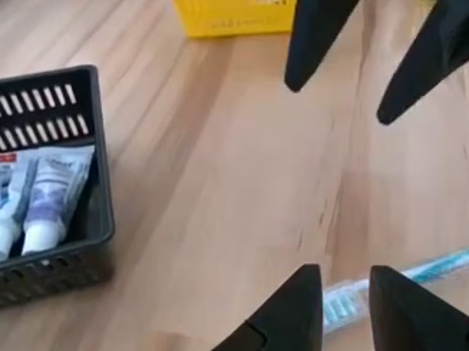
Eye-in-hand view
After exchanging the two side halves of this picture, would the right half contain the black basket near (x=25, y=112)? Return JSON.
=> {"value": "yes"}
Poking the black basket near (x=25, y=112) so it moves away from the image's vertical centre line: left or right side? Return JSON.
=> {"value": "right"}
